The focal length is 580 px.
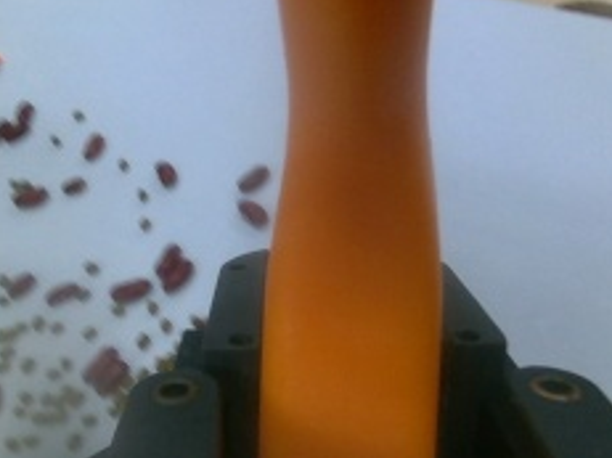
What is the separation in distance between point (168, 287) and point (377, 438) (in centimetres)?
17.2

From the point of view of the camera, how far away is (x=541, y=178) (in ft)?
0.810

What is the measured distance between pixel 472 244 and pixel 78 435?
166mm

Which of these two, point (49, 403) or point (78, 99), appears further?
point (78, 99)

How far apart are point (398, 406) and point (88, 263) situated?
0.199 m

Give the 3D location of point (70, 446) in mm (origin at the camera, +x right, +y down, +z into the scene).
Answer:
(-85, 78, 198)

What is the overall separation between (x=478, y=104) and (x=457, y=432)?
22.4 cm

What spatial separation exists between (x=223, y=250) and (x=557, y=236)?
5.26 inches

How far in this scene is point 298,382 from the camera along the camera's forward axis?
0.077 metres

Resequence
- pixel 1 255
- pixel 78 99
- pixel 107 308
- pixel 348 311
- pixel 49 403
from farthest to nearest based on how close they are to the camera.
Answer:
pixel 78 99 → pixel 1 255 → pixel 107 308 → pixel 49 403 → pixel 348 311

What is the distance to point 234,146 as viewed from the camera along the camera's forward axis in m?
0.279

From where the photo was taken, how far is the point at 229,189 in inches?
10.36

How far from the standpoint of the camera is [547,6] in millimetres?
342

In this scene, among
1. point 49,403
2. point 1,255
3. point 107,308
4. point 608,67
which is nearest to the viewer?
point 49,403

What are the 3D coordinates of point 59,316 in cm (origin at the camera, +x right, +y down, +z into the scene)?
(-10.3, 3.6, 23.3)

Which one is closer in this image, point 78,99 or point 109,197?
point 109,197

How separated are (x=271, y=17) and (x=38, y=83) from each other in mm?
139

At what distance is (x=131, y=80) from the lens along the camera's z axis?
0.318m

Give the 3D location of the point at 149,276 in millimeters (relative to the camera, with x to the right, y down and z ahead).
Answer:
(-66, 20, 239)

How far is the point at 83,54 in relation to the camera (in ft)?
1.114

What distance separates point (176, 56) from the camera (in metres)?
0.326

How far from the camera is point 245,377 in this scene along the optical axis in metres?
0.076

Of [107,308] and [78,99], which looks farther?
[78,99]
